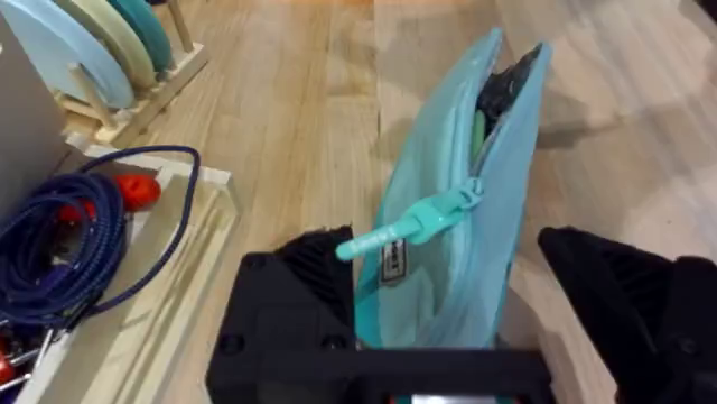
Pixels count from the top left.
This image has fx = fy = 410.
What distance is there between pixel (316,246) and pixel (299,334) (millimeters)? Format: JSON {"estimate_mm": 43}
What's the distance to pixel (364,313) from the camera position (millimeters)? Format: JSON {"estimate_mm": 230}
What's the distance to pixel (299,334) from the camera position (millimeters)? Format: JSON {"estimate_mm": 103}
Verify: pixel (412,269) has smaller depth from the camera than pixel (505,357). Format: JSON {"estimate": false}
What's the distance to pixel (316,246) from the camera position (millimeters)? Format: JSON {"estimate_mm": 142}
